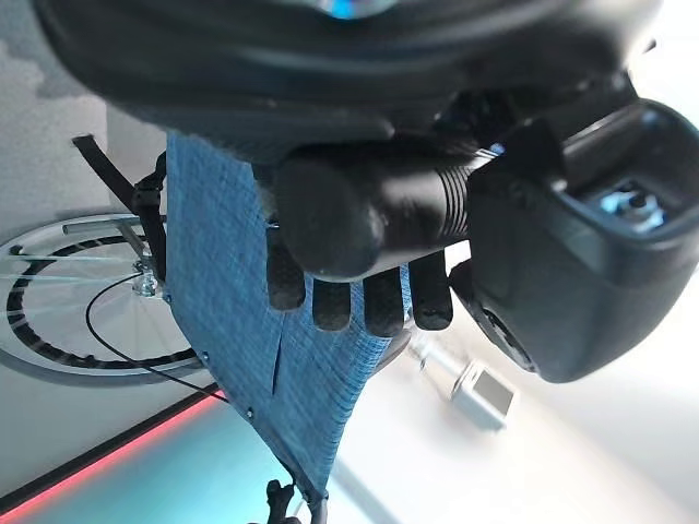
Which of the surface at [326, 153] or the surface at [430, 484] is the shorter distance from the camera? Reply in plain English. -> Should be the surface at [326, 153].
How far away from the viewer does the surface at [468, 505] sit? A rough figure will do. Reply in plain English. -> Roughly 1.13 meters.
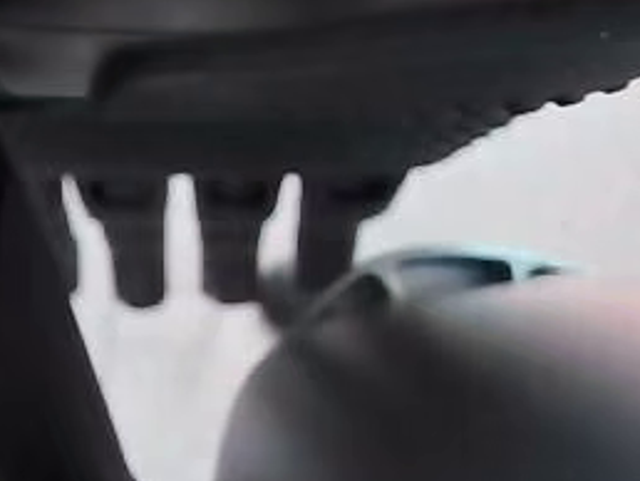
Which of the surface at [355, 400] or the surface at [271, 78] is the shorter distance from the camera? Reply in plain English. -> Should be the surface at [271, 78].
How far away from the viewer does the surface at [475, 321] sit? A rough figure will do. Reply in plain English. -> Roughly 0.10 meters.
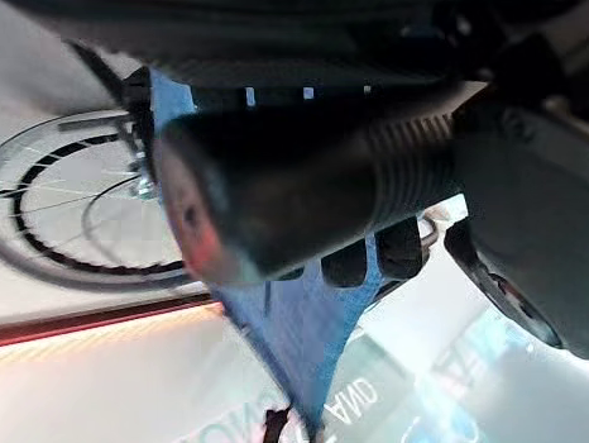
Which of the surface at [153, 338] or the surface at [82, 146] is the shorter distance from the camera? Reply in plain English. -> Should be the surface at [82, 146].
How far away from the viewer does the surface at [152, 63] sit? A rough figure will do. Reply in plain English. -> Roughly 0.07 meters.
